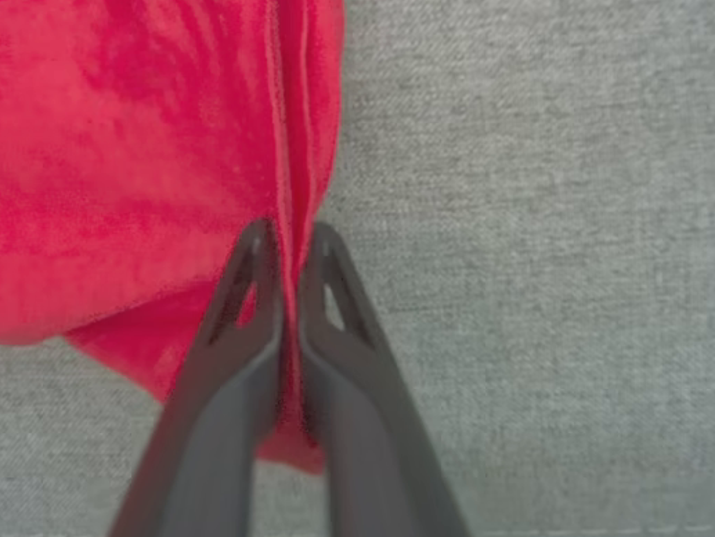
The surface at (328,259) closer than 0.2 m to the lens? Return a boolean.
true

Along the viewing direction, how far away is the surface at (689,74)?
It's roughly 11.8 cm from the lens.

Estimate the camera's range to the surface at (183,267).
I'd estimate 11.9 cm.

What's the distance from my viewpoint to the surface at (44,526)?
Somewhere near 14.4 cm.

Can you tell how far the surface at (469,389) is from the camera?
Somewhere near 12.9 cm.

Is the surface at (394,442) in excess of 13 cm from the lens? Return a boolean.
false

